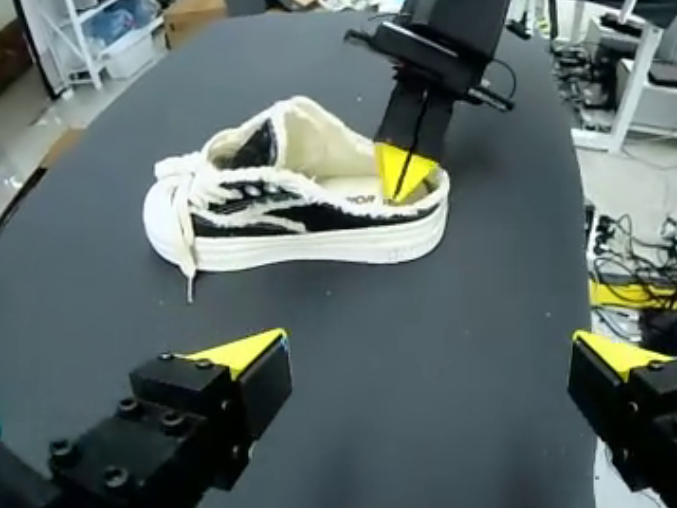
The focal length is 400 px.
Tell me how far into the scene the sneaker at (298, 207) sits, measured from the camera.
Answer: 27.1 centimetres
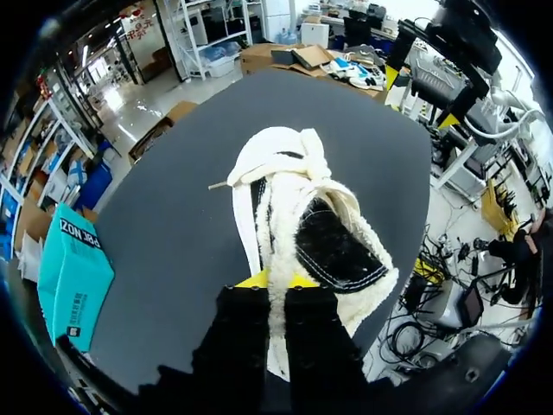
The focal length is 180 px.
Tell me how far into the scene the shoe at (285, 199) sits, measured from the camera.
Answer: 11.7 centimetres
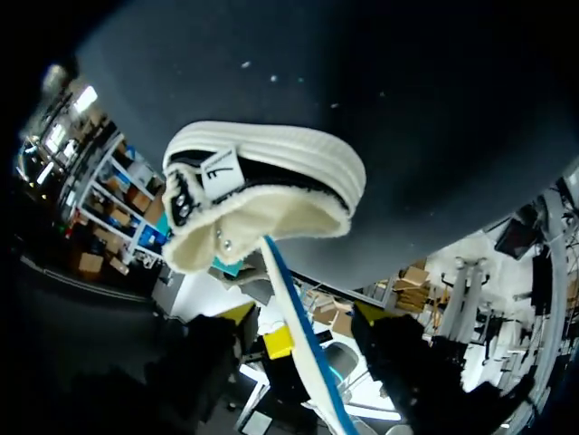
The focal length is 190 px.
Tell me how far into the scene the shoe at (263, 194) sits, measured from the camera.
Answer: 11.8 centimetres
